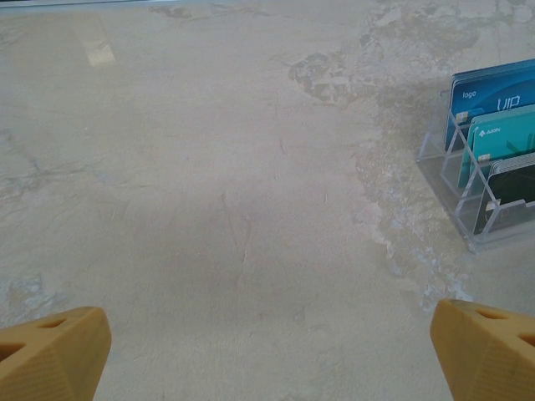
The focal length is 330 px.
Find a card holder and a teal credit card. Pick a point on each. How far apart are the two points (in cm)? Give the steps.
Card holder: at (510, 223), depth ≈ 25.2 cm
Teal credit card: at (502, 134), depth ≈ 24.8 cm
Offset across the image ≈ 7.0 cm
Depth offset = 25.2 - 24.8 = 0.4 cm
Total distance = √(offset across the image² + depth offset²) = √(7.0² + 0.4²) = 7.0 cm
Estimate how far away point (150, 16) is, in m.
0.41
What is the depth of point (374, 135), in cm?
31.7
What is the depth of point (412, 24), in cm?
40.6
